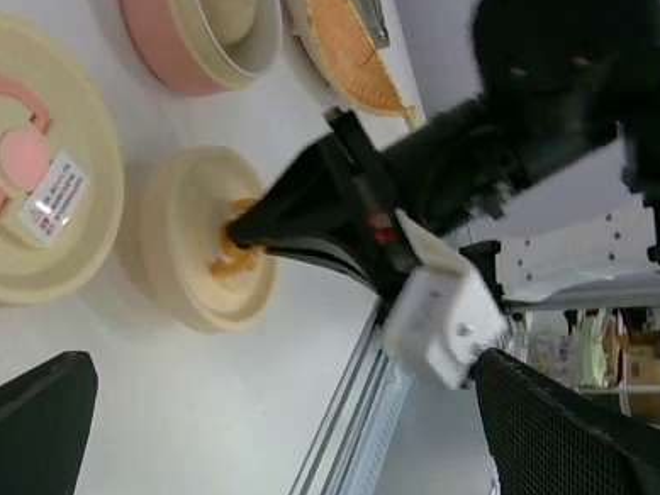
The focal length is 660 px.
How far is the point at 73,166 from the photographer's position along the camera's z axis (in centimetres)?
27.8

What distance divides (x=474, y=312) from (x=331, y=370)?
36.8 centimetres

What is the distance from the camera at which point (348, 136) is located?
348mm

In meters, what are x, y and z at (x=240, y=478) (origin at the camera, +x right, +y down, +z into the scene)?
(-0.067, 0.172, 0.480)

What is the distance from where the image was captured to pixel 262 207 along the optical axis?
0.39m

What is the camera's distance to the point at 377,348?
0.74 m

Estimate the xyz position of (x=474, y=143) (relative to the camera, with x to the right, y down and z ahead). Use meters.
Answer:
(0.068, -0.049, 0.323)

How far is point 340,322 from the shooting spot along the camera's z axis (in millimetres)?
659

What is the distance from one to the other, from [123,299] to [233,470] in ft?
0.55

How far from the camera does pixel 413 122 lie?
752mm

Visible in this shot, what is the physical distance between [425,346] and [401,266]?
0.05 meters

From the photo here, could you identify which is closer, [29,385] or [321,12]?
[29,385]

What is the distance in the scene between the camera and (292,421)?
55.6cm

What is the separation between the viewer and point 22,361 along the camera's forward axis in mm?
319

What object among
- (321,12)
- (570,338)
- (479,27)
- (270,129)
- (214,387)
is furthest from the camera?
(570,338)

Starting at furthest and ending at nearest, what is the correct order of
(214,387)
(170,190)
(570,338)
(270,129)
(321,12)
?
(570,338) > (321,12) > (270,129) > (214,387) > (170,190)

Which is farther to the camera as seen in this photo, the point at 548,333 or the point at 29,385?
the point at 548,333

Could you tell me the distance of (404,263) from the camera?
1.008ft

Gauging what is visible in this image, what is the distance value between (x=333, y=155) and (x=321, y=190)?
2.0 cm

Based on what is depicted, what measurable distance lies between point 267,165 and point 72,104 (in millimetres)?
279

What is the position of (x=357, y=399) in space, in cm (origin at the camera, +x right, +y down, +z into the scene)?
(2.7, 15.6, 67.6)

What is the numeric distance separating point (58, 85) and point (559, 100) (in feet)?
0.68
